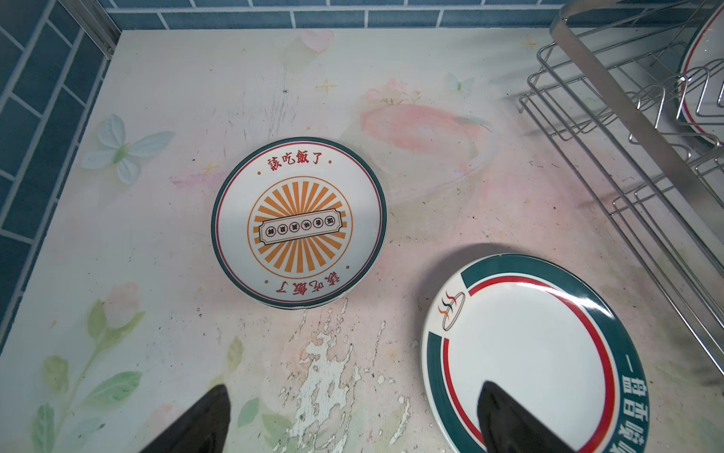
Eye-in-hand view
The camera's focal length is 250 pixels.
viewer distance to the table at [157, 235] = 30.5 cm
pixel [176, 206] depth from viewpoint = 31.6 cm
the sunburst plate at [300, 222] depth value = 27.5 cm
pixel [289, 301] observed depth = 23.9 cm
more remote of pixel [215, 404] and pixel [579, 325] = Pixel [579, 325]
